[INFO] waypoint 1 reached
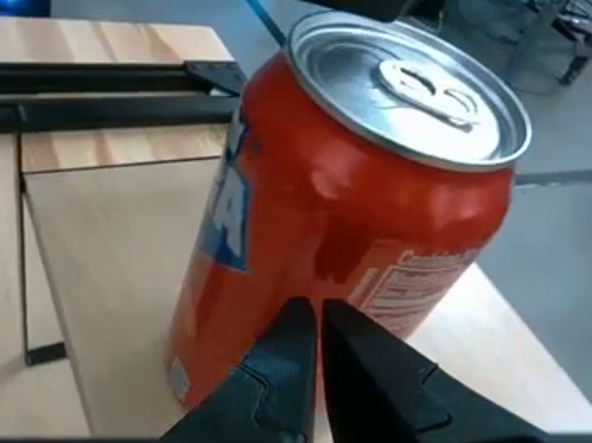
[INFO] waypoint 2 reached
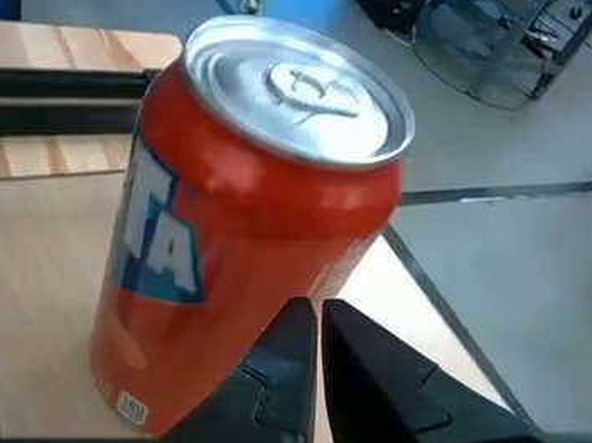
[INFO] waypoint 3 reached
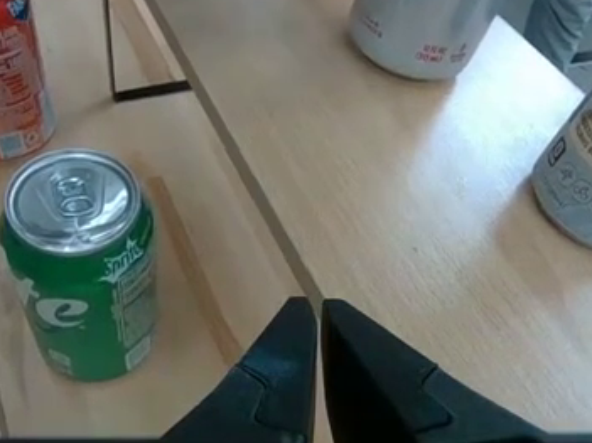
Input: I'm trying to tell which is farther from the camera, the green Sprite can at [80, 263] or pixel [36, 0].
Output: pixel [36, 0]
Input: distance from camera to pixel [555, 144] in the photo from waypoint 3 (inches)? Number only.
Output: 8.8
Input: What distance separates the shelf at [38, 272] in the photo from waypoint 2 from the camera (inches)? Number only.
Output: 8.1
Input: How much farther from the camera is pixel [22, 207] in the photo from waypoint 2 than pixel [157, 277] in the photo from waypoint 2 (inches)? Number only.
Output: 3.6
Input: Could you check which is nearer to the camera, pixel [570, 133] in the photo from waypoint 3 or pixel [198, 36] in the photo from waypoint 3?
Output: pixel [570, 133] in the photo from waypoint 3
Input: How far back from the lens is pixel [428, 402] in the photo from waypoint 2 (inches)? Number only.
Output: 2.6
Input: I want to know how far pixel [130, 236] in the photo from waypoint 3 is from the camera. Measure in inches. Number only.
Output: 8.6
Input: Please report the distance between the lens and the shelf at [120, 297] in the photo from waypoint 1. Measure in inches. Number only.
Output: 7.9
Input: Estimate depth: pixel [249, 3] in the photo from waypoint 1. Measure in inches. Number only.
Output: 108.4
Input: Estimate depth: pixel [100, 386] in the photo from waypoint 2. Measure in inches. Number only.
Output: 7.0
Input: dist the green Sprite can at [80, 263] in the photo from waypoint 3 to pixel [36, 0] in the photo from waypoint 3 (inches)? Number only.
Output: 15.3
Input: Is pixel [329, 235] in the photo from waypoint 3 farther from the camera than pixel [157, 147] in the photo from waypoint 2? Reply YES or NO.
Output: YES
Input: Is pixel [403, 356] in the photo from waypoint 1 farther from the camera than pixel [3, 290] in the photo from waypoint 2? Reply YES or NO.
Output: NO
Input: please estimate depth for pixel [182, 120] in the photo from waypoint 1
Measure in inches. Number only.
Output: 20.4
